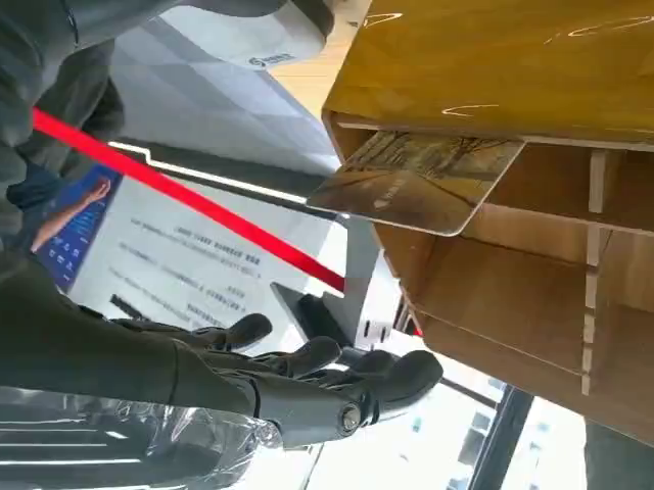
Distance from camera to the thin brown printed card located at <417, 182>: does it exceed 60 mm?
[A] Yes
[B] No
A

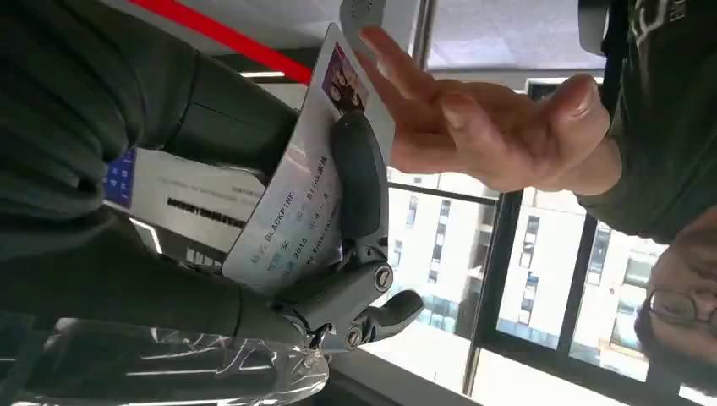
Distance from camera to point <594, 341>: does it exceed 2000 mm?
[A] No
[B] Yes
B

